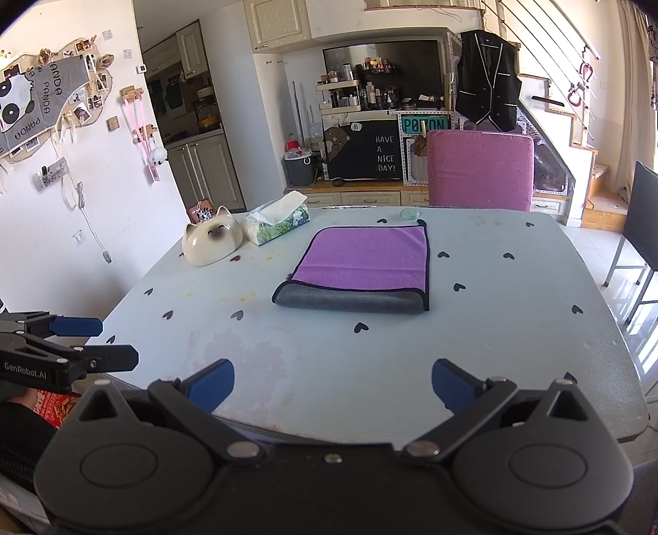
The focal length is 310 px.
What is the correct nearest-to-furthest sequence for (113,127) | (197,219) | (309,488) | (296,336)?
(309,488) → (296,336) → (197,219) → (113,127)

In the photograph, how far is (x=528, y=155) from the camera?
63.89 inches

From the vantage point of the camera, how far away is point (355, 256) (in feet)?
2.312

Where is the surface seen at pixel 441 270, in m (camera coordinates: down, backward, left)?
(-0.032, -0.628, -0.224)

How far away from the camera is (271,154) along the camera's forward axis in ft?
7.627

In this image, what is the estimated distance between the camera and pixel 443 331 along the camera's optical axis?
0.499 metres

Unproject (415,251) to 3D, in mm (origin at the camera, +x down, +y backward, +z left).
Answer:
(-80, -691, -185)

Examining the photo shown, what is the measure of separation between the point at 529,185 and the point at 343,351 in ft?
6.484

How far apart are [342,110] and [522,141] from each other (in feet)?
4.325

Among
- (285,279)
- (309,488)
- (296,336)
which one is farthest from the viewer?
(285,279)

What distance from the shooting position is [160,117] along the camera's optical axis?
2.718 metres

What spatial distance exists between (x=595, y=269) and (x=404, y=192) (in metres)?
1.581

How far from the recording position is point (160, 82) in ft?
7.956

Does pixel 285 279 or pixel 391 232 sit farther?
pixel 391 232

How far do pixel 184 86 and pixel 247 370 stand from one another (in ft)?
10.779

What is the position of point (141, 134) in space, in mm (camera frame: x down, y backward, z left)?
(-718, -1110, 924)

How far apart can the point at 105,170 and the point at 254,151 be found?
1.526m

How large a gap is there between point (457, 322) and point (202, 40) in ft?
8.977

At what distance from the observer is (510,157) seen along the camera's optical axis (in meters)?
1.667

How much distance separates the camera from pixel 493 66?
141.3cm

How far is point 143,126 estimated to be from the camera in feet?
3.641

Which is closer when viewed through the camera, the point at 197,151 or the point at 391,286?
the point at 391,286

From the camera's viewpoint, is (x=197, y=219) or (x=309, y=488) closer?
(x=309, y=488)
